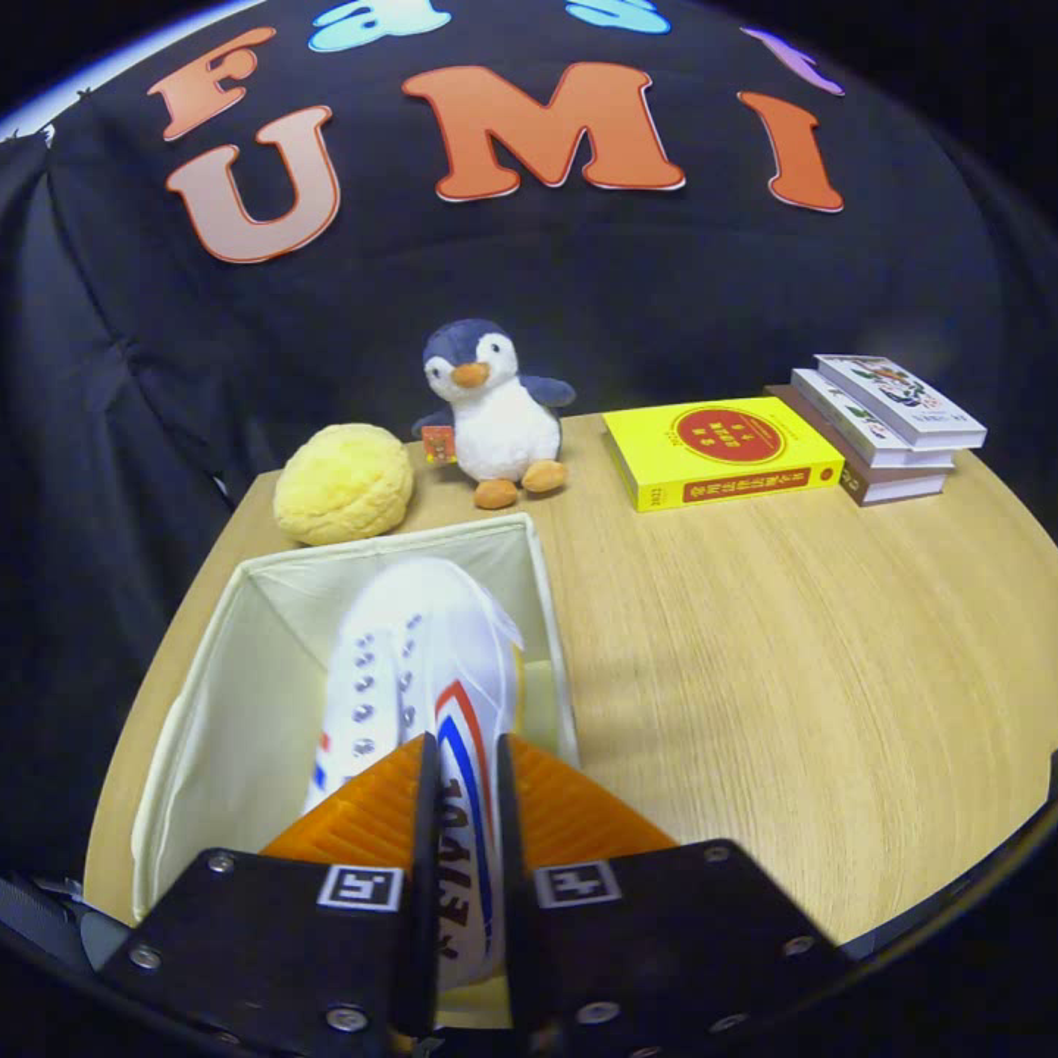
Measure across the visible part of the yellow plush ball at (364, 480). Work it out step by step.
True size ~ 15.9 cm
Opposite edges: (275, 491), (415, 475)
Size in the image = sqrt((415 - 275)**2 + (491 - 475)**2) = 141 px
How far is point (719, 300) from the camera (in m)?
0.575
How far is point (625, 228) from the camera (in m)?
0.521
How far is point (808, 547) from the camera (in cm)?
38.6
